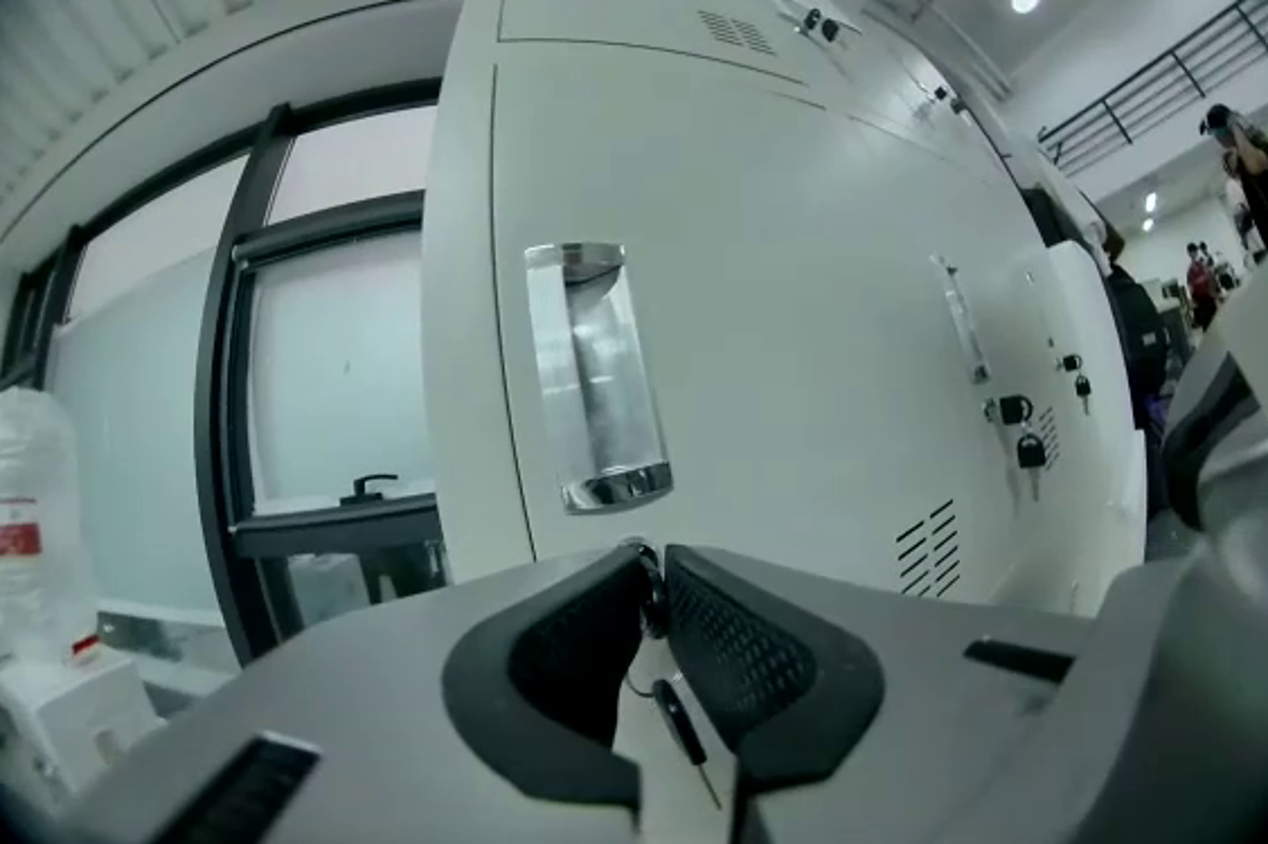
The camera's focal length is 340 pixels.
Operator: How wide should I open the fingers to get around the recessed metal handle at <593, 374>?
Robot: 4.2 cm
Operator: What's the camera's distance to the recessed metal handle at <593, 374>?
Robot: 13.2 cm
